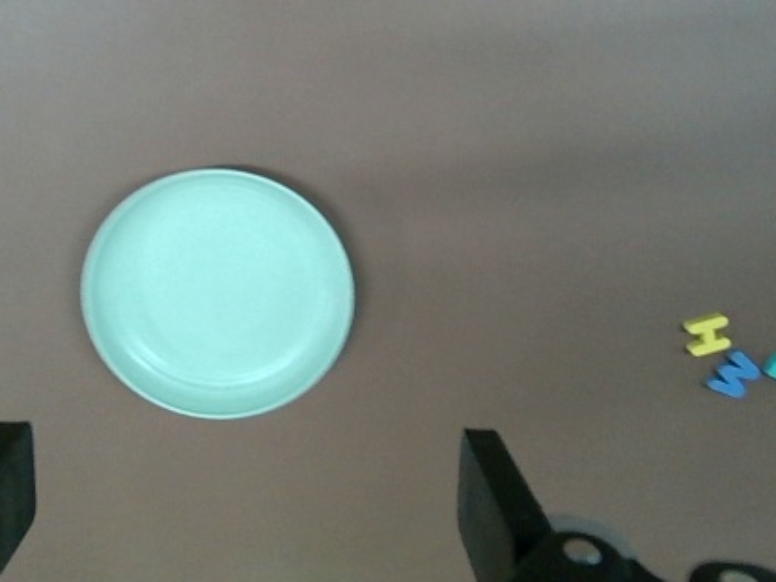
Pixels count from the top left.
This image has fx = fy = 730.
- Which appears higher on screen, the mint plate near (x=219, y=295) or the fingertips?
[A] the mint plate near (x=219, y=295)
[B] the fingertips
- [A] the mint plate near (x=219, y=295)
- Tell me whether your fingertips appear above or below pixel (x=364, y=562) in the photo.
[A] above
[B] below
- [A] above
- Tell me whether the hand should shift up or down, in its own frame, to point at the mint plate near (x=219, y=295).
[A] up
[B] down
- [B] down
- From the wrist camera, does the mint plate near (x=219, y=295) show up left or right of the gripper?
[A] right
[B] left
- [B] left
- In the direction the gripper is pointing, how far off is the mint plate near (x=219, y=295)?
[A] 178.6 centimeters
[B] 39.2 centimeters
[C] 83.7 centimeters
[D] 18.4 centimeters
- [B] 39.2 centimeters
